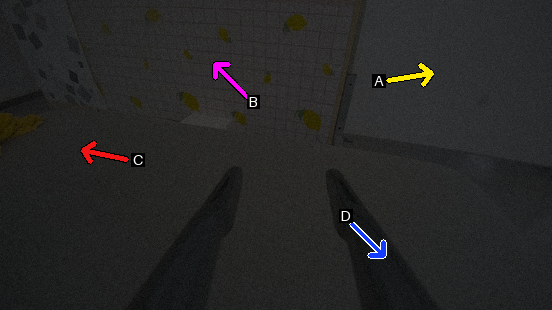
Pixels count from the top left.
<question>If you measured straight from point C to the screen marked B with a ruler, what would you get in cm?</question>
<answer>63.9</answer>
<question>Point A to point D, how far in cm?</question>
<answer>106.0</answer>
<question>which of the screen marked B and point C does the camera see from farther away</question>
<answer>screen marked B</answer>
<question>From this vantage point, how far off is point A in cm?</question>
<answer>85.8</answer>
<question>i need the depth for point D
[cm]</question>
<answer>6.4</answer>
